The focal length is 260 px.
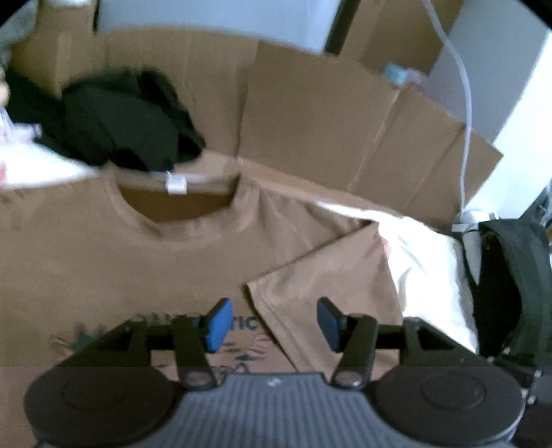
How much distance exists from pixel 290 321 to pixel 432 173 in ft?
1.177

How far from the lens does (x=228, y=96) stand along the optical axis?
0.361 meters

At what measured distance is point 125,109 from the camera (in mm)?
295

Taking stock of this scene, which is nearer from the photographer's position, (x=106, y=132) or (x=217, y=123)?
(x=106, y=132)

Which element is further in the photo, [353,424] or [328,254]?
[328,254]

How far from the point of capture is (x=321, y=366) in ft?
0.729

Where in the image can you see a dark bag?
[511, 283]

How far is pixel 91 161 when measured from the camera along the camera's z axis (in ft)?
0.959

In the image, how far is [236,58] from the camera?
31.0 cm

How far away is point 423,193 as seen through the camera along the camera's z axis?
16.40 inches

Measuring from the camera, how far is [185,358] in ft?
0.218

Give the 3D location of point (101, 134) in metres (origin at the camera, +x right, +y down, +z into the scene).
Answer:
(-0.249, -0.153, 0.275)

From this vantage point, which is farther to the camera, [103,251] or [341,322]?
[103,251]

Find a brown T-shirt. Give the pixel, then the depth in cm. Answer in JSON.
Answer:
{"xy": [121, 262], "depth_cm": 23.9}

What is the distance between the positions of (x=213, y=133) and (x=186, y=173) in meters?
0.090

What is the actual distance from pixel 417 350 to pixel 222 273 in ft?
0.731

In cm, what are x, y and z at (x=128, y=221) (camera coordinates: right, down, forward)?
(-17.9, -2.5, 26.8)

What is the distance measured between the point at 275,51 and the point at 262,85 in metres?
0.061

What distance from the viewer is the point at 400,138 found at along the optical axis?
35.1 cm
